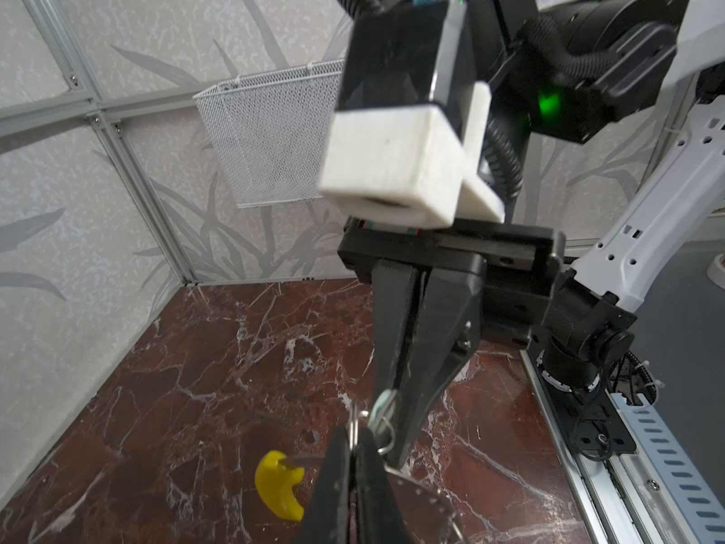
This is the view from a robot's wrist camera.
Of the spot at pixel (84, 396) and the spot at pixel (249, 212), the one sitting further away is the spot at pixel (249, 212).
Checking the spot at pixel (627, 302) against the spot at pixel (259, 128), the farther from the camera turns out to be the spot at pixel (259, 128).
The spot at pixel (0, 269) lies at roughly 17.0 inches from the camera.
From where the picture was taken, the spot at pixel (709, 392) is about 15.8 inches away.
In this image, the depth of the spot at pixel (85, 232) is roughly 21.8 inches.
